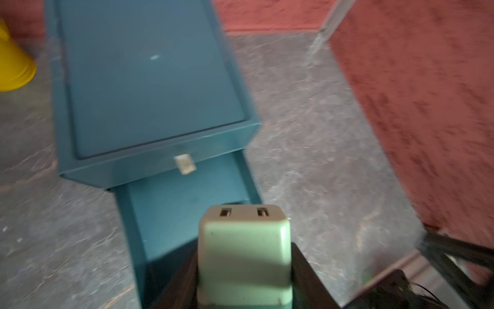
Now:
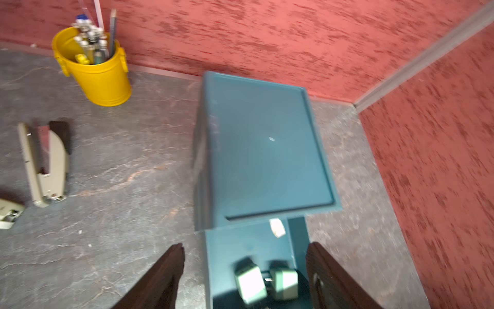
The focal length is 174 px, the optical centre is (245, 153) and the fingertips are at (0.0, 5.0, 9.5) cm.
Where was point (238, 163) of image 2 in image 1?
[97, 92]
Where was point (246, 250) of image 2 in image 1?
[191, 203]
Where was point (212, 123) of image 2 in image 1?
[52, 47]
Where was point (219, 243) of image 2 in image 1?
[147, 203]
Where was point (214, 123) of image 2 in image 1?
[55, 47]
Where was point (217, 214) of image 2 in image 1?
[63, 156]
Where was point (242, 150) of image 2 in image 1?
[104, 75]
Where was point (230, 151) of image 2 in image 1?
[85, 79]
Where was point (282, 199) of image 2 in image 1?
[170, 125]
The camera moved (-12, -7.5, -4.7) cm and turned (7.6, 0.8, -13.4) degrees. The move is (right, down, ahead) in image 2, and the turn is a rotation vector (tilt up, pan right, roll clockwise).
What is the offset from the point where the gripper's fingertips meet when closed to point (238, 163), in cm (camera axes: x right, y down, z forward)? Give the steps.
In image 1: (97, 92)
Lens distortion: small
With the camera's turn undone = (97, 92) rotated by (-7.6, -0.8, 13.4) degrees = (115, 85)
Parallax in x = 115 − 238 = -123 px
Pixels from centre = 115 − 245 = -130 px
Depth = (focal length × move right − pixels from centre × move ahead) ÷ parallax = (174 × (-12) − (-130) × (-4.7)) ÷ (-123) = (-2088 − 611) ÷ (-123) = -2699 ÷ (-123) = 21.9 cm
Right of the camera = (x − centre x) × depth ÷ focal length = (238 − 245) × 21.9 ÷ 174 = -0.9 cm
Down from the camera = (y − centre y) × depth ÷ focal length = (163 − 153) × 21.9 ÷ 174 = 1.3 cm
Offset = (right, down, depth) − fingertips = (-0.9, 1.3, 21.9) − (0.0, 5.0, 9.5) = (-0.9, -3.7, 12.4) cm
If I closed now, would that point be between the fingertips? no
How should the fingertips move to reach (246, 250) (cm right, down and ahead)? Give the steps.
In image 1: (191, 203)
Lens distortion: small
With the camera's turn undone = (191, 203) rotated by (-7.6, -0.8, 13.4) degrees = (173, 214)
Parallax in x = 173 − 246 = -73 px
Pixels from centre = 173 − 245 = -72 px
Depth = (focal length × move right − pixels from centre × move ahead) ÷ parallax = (174 × (-12) − (-72) × (-4.7)) ÷ (-73) = (-2088 − 338.4) ÷ (-73) = -2426.4 ÷ (-73) = 33.2 cm
Right of the camera ≈ 0.3 cm
Down from the camera ≈ 17.4 cm
Offset = (right, down, depth) − fingertips = (0.3, 17.4, 33.2) − (0.0, 5.0, 9.5) = (0.3, 12.4, 23.7) cm
If I closed now, would that point be between the fingertips? no
